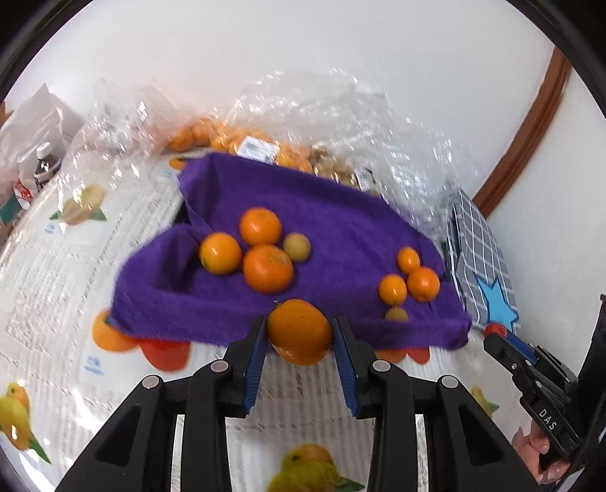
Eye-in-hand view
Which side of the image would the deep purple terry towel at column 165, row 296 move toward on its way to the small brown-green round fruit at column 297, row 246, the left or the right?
right
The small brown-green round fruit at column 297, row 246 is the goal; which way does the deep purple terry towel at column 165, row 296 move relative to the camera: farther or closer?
farther
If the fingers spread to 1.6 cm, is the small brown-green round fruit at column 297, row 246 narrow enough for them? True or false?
false
